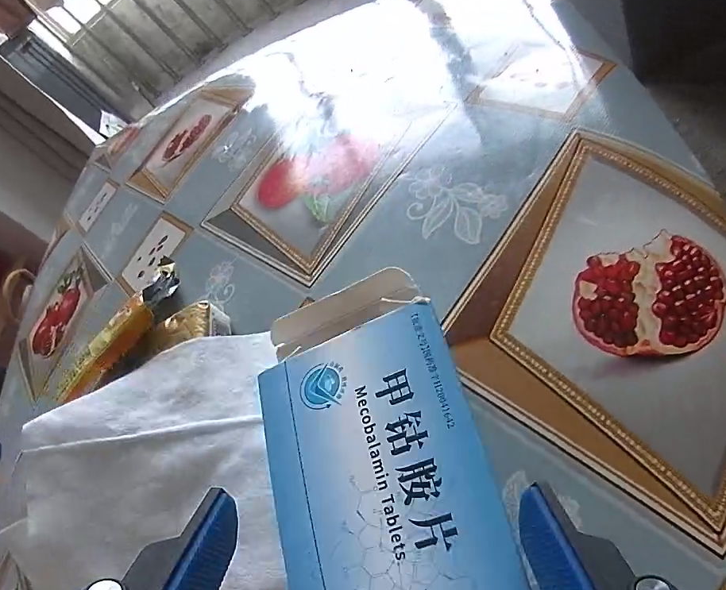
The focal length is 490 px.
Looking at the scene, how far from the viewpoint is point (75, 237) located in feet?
1.569

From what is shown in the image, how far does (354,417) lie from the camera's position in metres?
0.137

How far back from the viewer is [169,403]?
19.8cm

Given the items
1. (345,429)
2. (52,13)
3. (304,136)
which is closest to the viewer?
(345,429)

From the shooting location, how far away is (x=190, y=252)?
31.6 centimetres

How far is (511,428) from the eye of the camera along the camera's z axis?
0.516 ft

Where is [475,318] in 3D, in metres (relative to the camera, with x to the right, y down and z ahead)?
(0.043, 0.009, 0.186)

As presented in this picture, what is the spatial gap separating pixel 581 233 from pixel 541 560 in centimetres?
13.4

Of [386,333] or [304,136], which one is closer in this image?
[386,333]

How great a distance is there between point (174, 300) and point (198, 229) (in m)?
0.056

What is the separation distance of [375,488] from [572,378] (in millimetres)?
80

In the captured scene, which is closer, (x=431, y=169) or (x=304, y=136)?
(x=431, y=169)

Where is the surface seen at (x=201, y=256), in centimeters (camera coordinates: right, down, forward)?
(-10.4, -2.7, 30.6)

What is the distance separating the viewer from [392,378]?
0.140 m

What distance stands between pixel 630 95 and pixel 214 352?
239 mm

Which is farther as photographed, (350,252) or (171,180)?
(171,180)

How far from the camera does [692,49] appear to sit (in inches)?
30.56

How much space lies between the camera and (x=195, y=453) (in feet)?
0.607

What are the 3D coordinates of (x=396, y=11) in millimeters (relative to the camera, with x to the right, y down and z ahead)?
(26, -242, 364)

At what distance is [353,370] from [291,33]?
1.994 m

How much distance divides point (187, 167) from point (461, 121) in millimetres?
247

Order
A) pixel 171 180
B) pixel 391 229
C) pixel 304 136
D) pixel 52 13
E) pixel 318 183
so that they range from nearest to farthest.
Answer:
pixel 391 229 → pixel 318 183 → pixel 304 136 → pixel 171 180 → pixel 52 13

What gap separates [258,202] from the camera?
0.992 ft
